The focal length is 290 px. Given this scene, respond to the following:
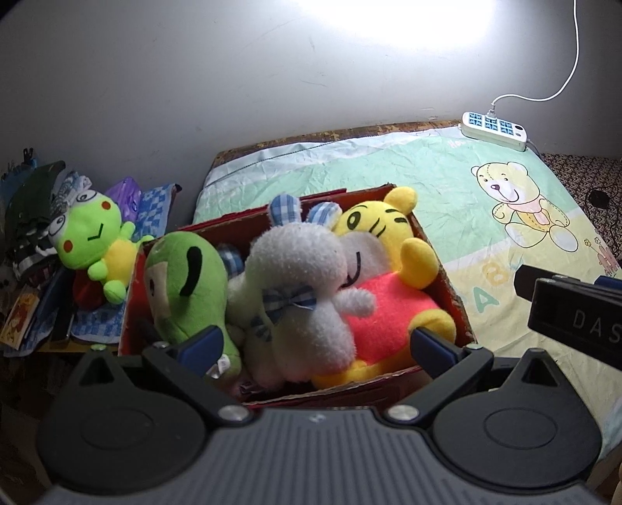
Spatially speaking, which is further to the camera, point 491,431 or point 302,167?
point 302,167

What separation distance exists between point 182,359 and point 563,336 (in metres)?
0.143

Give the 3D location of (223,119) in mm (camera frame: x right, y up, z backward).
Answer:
(-233, 333, -610)

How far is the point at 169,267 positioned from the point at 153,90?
1.881 ft

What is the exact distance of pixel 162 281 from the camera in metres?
0.199

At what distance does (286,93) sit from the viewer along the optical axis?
0.587m

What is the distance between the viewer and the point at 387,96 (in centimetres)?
61.5

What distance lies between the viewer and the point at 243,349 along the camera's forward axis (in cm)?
25.3

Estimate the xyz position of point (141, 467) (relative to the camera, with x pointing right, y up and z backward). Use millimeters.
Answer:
(-34, -40, -36)

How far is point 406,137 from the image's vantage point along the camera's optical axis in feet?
1.932

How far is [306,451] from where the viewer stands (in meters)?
0.049

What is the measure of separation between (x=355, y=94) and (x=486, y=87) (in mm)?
376

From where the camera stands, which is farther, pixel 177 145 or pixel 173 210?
pixel 173 210

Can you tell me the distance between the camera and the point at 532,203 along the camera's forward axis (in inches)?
17.23

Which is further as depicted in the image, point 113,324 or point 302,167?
point 302,167

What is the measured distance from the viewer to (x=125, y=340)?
0.218 metres

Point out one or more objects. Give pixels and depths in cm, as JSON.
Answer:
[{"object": "green frog plush", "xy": [93, 241], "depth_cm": 35.9}, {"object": "red cardboard box", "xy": [458, 316], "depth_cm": 20.0}, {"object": "yellow tiger plush", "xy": [389, 280], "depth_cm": 23.6}, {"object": "white bunny plush", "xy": [307, 295], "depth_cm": 21.3}]

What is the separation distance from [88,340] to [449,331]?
54.3cm
